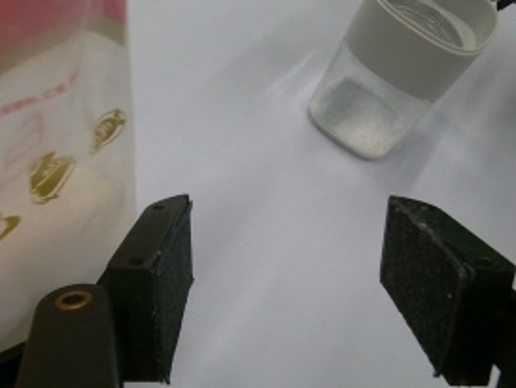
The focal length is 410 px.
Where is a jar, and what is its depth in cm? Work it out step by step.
Position in the image: (395, 74)
Edges: (352, 22), (442, 95)
Apparent span = √((442 - 352)² + (95 - 22)²) = 116 px
Physical span ≈ 6.8 cm
Depth = focal length · physical span / apparent span = 410 · 6.8 / 116 = 24.0 cm
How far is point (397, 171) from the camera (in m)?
0.305
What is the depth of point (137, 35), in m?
0.308
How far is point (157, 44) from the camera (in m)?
0.309
